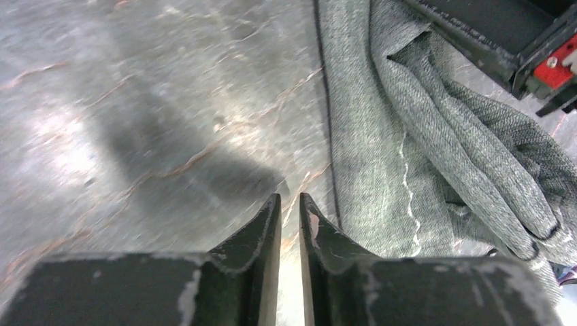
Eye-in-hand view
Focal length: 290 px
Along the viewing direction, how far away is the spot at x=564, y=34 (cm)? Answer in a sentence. Measured from the camera, the spot at x=564, y=34 is 8.3 cm away.
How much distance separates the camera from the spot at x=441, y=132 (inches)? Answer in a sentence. The spot at x=441, y=132 sits 5.3 in from the camera.
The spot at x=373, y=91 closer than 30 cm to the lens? yes
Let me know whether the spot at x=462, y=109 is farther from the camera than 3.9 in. yes
